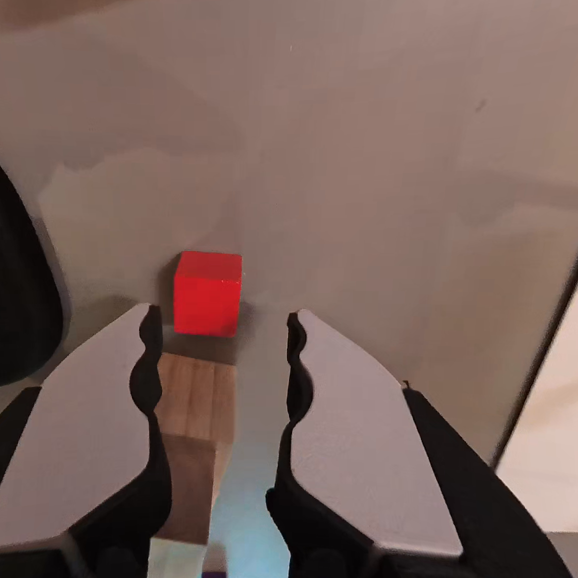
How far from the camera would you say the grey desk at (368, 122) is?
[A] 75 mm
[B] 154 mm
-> B
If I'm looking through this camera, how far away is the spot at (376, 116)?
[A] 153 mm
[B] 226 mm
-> A
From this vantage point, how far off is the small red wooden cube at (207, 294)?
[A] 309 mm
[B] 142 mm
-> B
